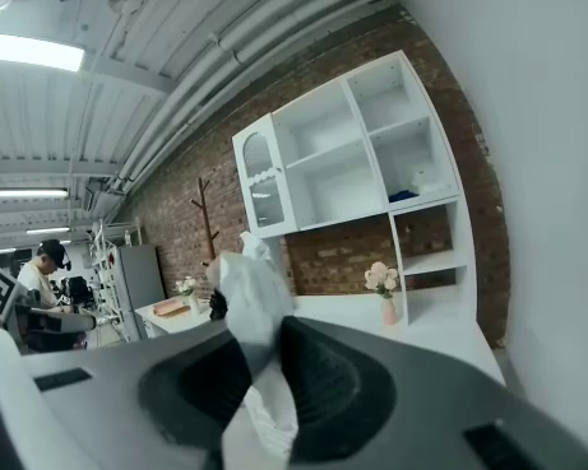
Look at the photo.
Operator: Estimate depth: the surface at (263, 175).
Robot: That's 0.979 m.
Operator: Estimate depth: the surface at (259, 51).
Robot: That's 1.048 m.
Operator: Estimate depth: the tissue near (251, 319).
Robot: That's 0.093 m.
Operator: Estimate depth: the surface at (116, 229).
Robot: That's 2.347 m.
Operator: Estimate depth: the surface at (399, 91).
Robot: That's 0.821 m.
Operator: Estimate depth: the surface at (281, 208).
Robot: That's 0.959 m.
